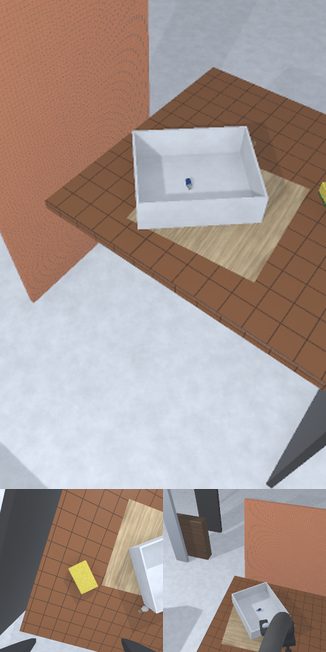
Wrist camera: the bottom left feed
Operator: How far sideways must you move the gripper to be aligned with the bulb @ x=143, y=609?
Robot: Right: 8.9 inches
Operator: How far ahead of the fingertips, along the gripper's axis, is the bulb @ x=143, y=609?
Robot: 13.3 inches
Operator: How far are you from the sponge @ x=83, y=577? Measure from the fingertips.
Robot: 11.3 inches
